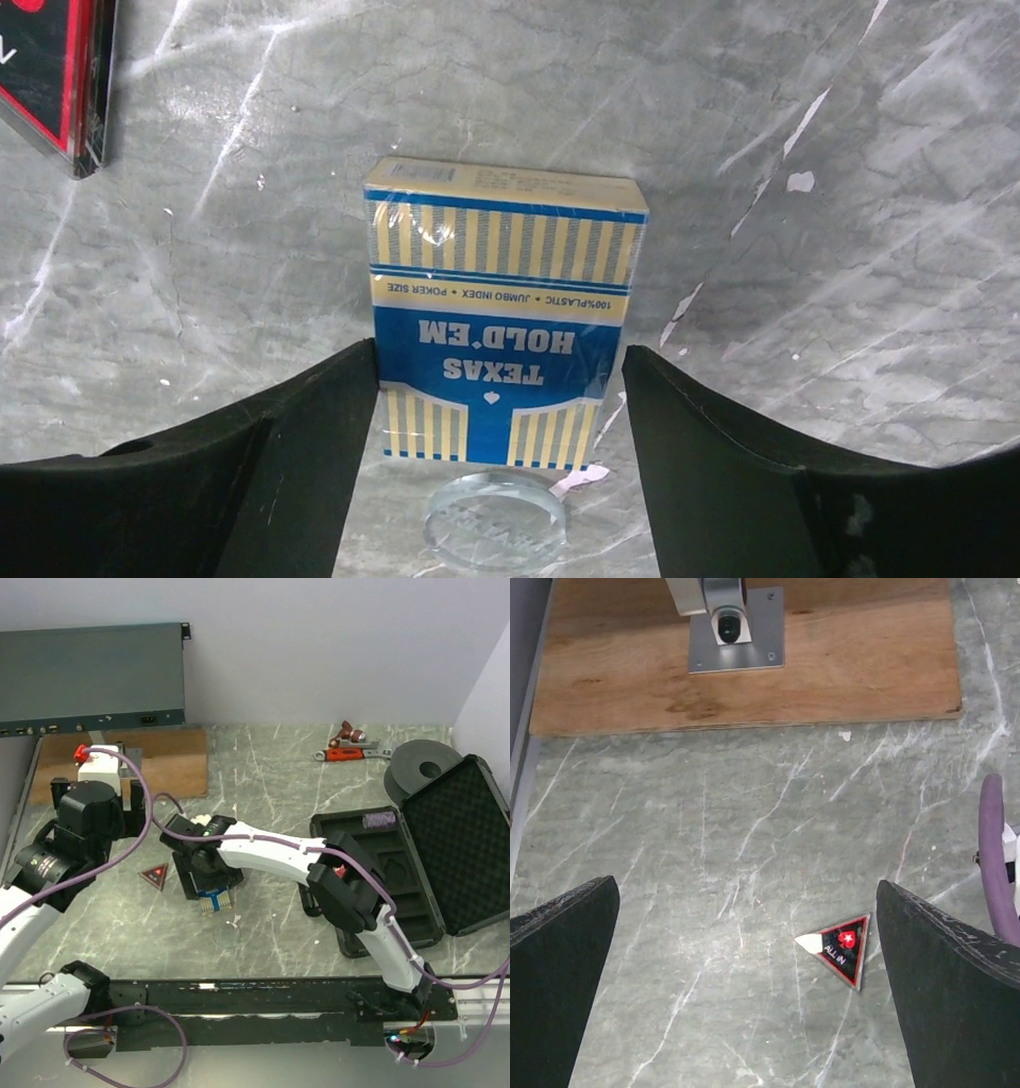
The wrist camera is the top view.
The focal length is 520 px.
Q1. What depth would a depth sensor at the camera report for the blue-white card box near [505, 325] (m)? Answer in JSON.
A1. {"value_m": 0.131}

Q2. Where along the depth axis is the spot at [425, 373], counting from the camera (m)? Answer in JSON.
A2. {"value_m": 0.139}

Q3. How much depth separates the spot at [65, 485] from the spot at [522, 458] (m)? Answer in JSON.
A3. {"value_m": 0.108}

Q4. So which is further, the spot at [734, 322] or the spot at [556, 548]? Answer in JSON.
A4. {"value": "spot at [556, 548]"}

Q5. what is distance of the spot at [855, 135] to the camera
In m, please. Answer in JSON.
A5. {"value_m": 0.129}

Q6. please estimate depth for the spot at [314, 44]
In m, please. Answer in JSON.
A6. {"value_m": 0.120}

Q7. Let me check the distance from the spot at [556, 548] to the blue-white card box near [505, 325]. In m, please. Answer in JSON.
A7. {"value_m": 0.135}

